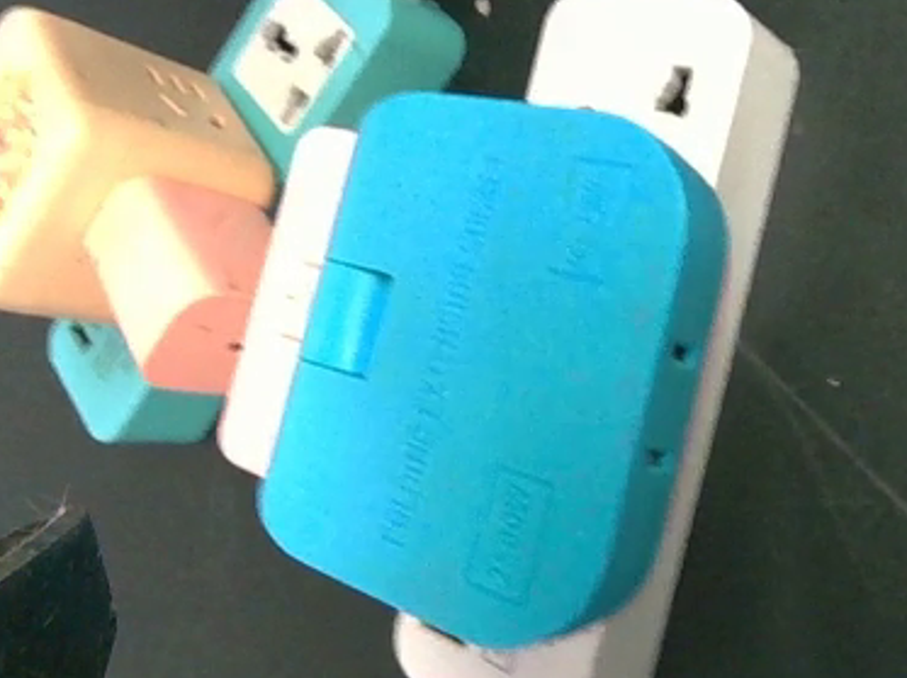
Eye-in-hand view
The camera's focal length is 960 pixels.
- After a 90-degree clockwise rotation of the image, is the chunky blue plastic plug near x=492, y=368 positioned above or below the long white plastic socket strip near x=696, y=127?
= above
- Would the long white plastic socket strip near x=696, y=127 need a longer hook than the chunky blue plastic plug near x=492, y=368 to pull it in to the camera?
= yes
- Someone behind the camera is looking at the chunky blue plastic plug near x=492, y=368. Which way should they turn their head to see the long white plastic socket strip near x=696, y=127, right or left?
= right
